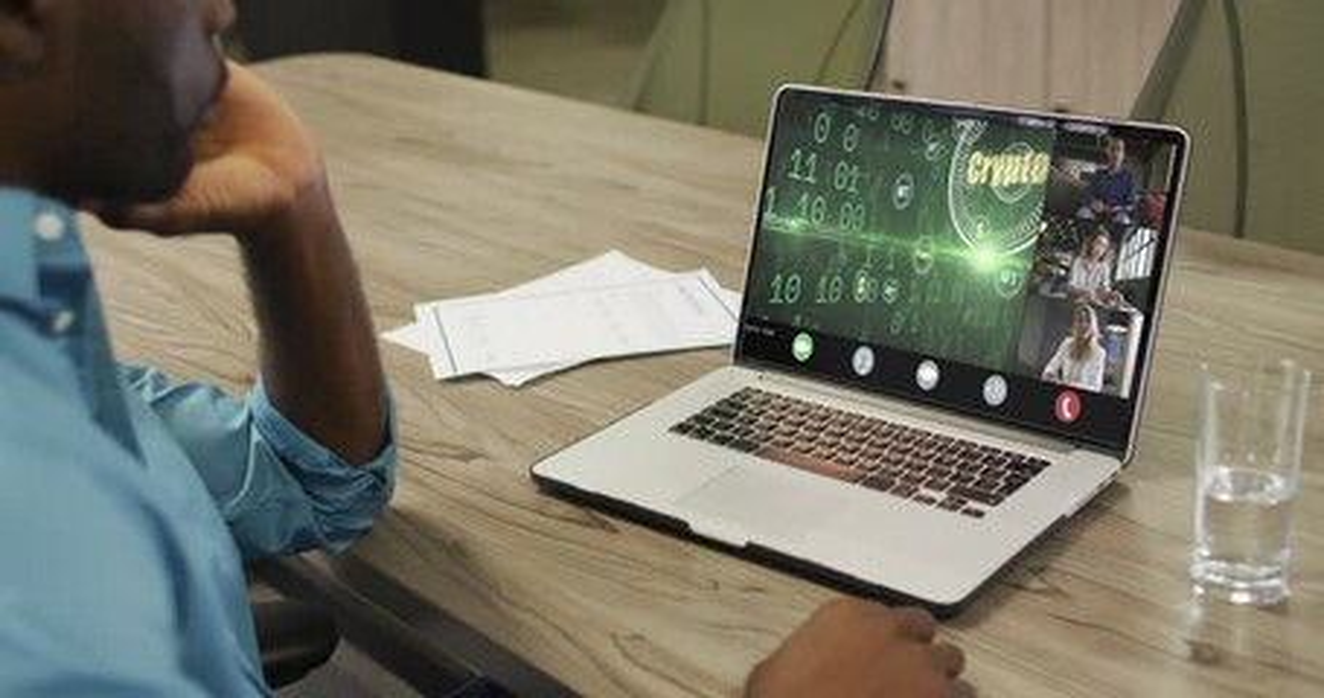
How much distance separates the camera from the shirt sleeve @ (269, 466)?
roughly 1.8 m
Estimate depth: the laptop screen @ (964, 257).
roughly 1.8 m
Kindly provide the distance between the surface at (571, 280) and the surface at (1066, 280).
roughly 0.6 m
